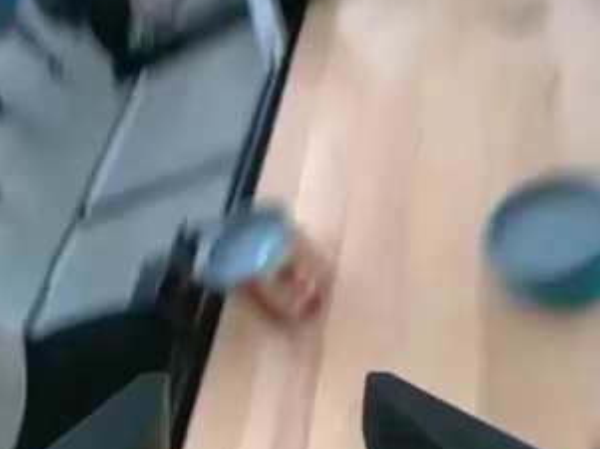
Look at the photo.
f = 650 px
Hey, how wide's the small orange-lettered can at <262, 264>, in centimeters?
5.8 centimeters or so.
What is the real-world size of the small orange-lettered can at <262, 264> at its longest, in centimeters?
close to 8.7 centimeters
Guess how far the small orange-lettered can at <262, 264> is from the lens. In centimeters, please.
Roughly 38.9 centimeters.
